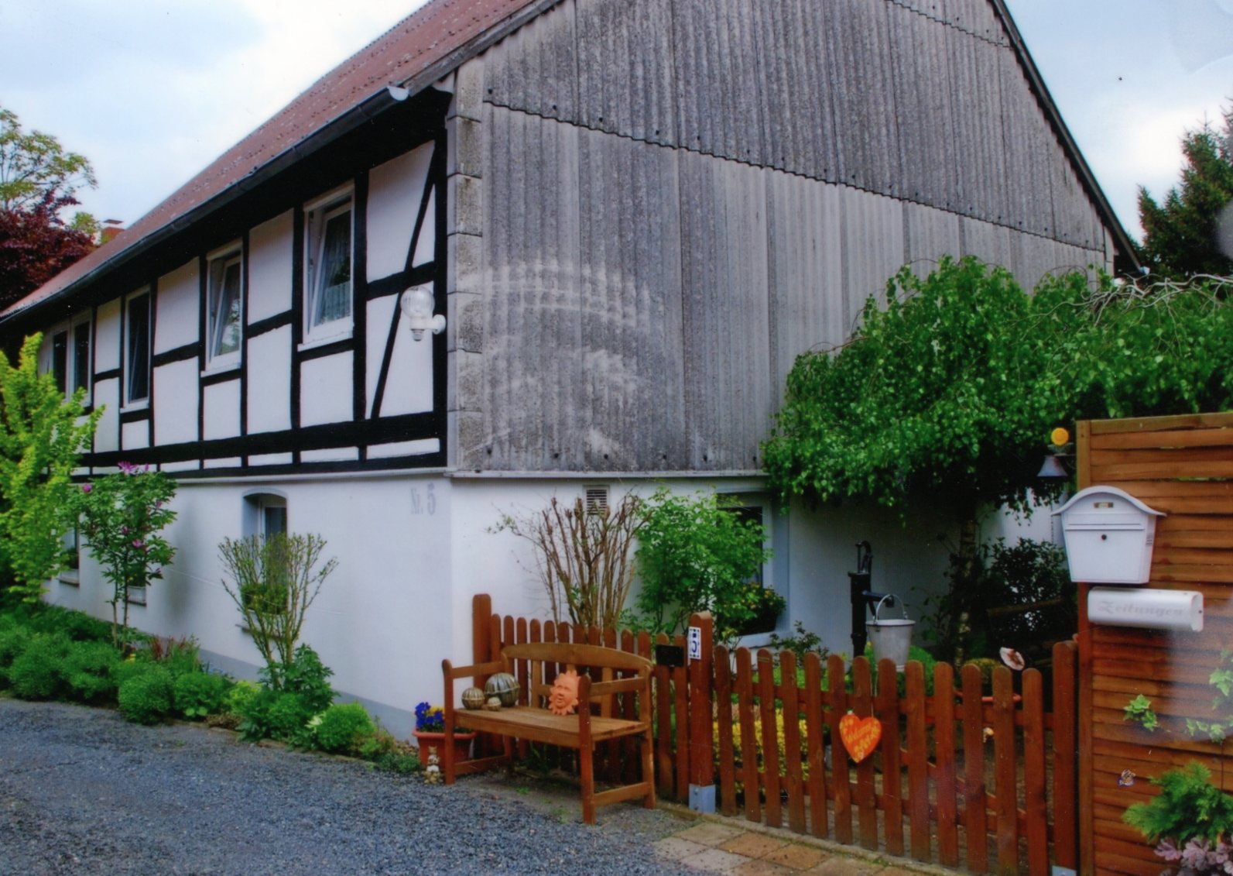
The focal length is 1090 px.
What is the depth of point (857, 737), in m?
5.56
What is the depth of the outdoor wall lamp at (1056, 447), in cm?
765.2
